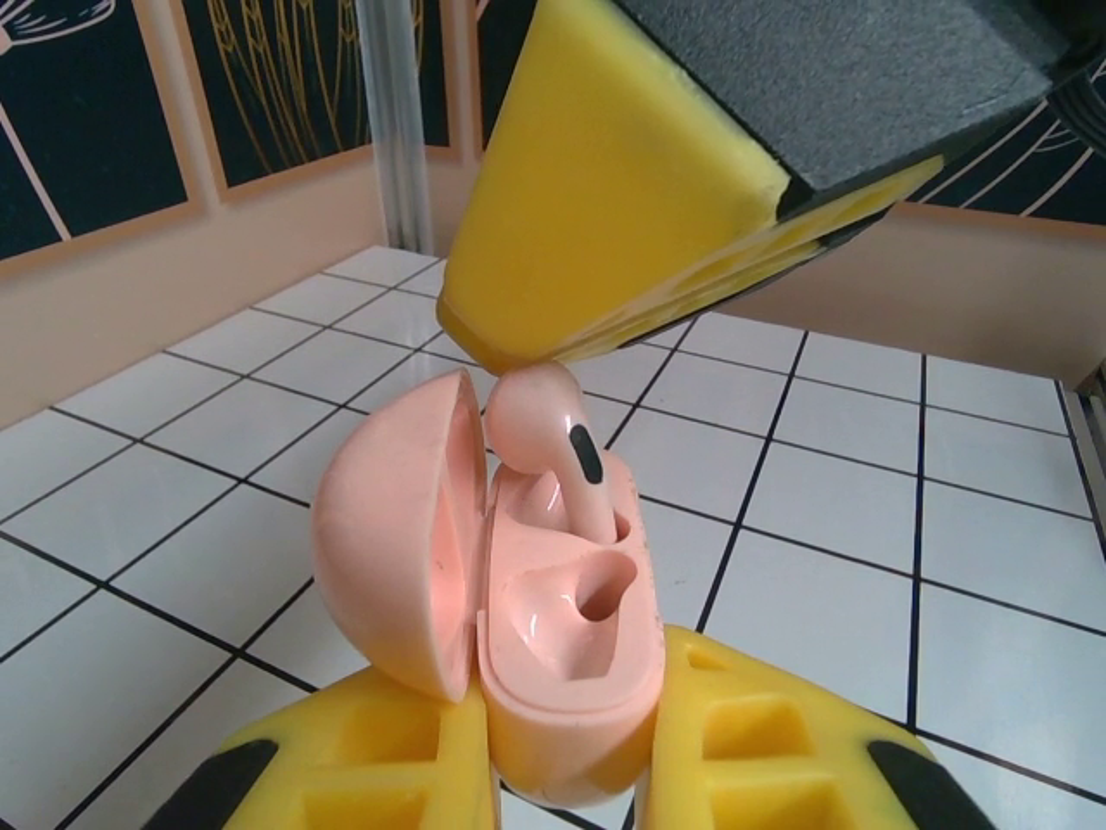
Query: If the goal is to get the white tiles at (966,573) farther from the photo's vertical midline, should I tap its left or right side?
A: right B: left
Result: B
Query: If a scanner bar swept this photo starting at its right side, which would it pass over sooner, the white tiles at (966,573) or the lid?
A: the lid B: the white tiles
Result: B
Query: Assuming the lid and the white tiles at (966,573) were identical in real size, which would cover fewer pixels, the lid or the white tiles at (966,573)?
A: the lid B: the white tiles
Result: B
